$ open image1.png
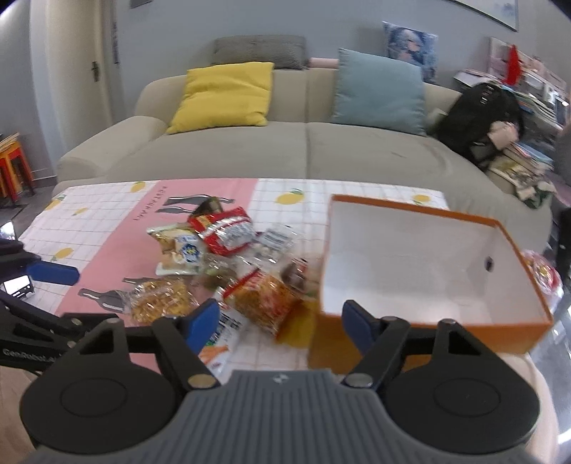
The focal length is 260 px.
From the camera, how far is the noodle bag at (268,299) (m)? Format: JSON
{"value_m": 0.316}
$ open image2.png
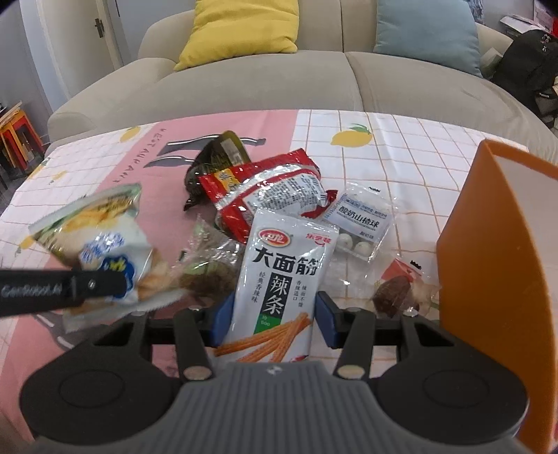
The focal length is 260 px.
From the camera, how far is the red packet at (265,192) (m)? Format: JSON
{"value_m": 0.224}
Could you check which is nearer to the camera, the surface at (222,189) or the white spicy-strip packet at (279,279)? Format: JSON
{"value": "white spicy-strip packet at (279,279)"}
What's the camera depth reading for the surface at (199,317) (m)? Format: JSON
{"value_m": 0.093}
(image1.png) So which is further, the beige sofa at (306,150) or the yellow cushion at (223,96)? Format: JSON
{"value": "yellow cushion"}
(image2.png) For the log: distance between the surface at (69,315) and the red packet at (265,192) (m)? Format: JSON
{"value_m": 0.190}
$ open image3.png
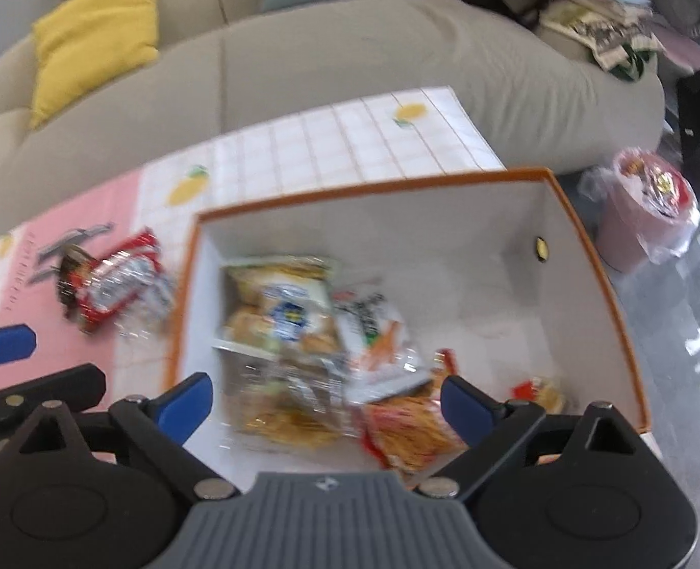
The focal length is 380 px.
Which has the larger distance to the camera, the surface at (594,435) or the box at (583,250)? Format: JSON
{"value": "box at (583,250)"}
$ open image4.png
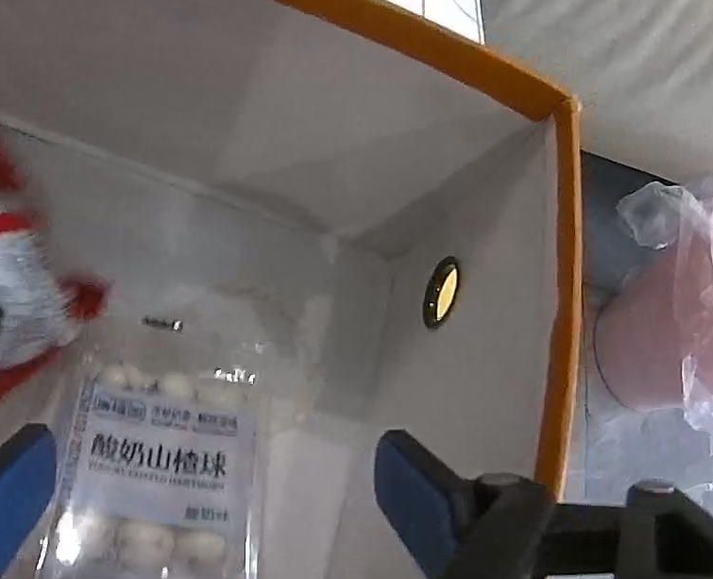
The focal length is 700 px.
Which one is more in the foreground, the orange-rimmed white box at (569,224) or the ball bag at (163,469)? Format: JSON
{"value": "orange-rimmed white box"}
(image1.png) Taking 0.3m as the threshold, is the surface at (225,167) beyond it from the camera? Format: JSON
{"value": true}
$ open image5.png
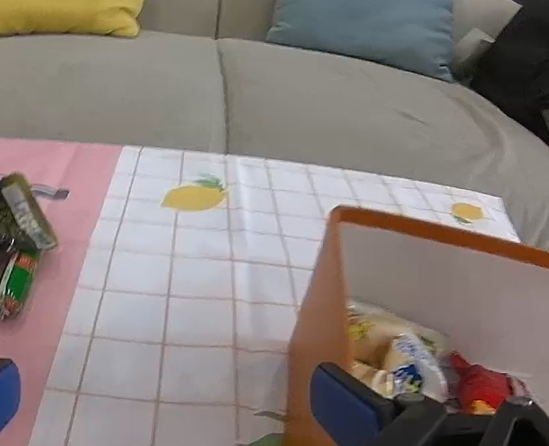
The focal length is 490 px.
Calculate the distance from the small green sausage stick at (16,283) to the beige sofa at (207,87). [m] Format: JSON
{"value_m": 0.548}
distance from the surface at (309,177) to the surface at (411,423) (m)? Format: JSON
{"value_m": 0.502}
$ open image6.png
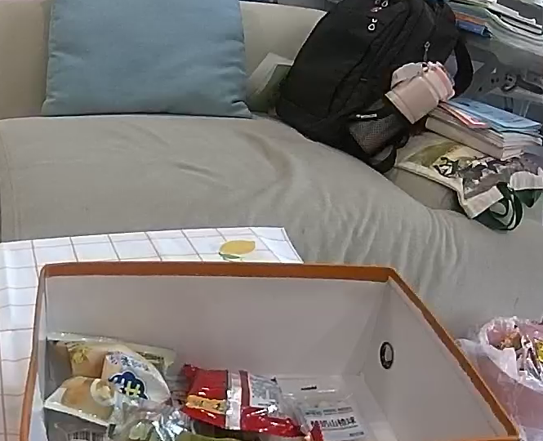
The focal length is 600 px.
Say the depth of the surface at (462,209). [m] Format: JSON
{"value_m": 1.110}
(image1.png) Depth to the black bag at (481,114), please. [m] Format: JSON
{"value_m": 0.787}
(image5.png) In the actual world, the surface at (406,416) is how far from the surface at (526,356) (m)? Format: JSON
{"value_m": 0.327}
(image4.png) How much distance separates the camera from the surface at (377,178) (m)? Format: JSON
{"value_m": 0.225}
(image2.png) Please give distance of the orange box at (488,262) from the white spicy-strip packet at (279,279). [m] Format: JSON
{"value_m": 0.125}
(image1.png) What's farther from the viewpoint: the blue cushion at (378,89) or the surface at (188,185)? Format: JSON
{"value": "blue cushion at (378,89)"}
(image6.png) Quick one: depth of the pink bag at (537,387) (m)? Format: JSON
{"value_m": 0.907}
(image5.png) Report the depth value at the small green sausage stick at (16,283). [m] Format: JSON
{"value_m": 0.315}
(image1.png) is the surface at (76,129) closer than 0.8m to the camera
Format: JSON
{"value": false}
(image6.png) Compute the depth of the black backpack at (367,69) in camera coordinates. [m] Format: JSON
{"value_m": 1.243}
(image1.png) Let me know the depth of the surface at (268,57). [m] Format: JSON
{"value_m": 1.142}
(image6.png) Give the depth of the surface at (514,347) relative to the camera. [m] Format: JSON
{"value_m": 1.017}
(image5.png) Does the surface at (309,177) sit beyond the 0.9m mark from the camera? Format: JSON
{"value": false}
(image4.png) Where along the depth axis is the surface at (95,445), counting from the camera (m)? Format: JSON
{"value_m": 0.186}
